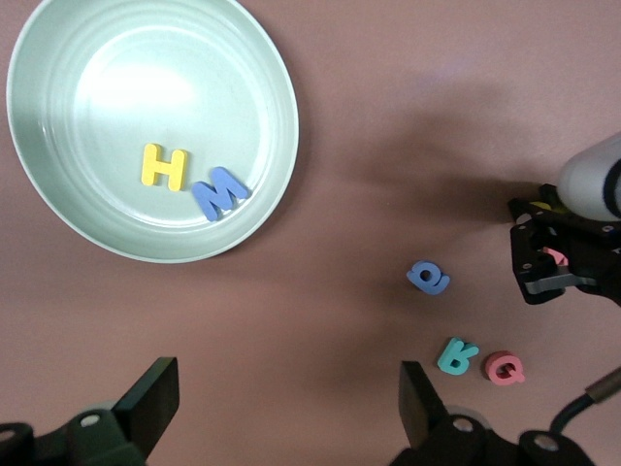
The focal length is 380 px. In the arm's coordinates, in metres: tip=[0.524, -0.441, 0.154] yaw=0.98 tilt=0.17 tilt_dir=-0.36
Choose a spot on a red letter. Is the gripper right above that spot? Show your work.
Red letter: at (505, 367)
Going straight down, the gripper lands at: (293, 263)
Offset right in the picture ≈ 0.196 m
Offset up in the picture ≈ -0.112 m
Picture right, in the arm's axes = (cos(yaw), sin(yaw)) = (cos(0.98), sin(0.98)) = (0.557, 0.830)
Picture up, in the arm's axes = (-sin(yaw), cos(yaw)) = (-0.830, 0.557)
Move = offset right × picture right + offset up × picture up = 0.196 × (0.557, 0.830) + (-0.112) × (-0.830, 0.557) = (0.202, 0.100) m
Target = tip + move = (0.524, -0.441) + (0.202, 0.100) = (0.726, -0.341) m
Length of the move = √(0.202² + 0.100²) = 0.225 m
Lined up (within 0.02 m)? 0.225 ≥ 0.02, so no
